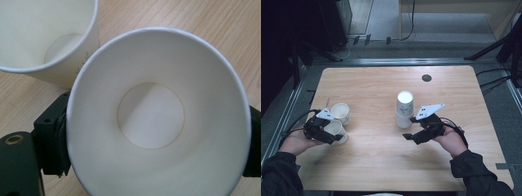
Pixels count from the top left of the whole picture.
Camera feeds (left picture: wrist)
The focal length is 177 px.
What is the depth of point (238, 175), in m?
0.066
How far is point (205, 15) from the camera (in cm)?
17.3
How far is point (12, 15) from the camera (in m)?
0.117
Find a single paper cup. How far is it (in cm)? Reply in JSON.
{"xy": [157, 118], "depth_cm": 12.3}
